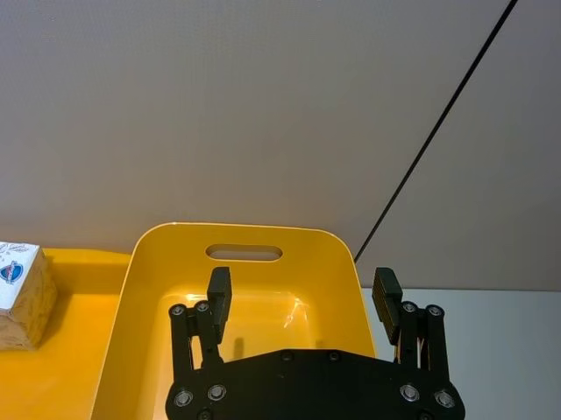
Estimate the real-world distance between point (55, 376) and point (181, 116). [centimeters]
28 cm
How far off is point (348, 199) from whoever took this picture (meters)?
0.32 m
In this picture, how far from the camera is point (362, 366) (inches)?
5 in
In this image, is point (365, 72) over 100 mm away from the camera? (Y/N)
Y
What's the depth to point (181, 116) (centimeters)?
24 cm
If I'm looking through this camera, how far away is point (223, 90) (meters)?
0.22 m
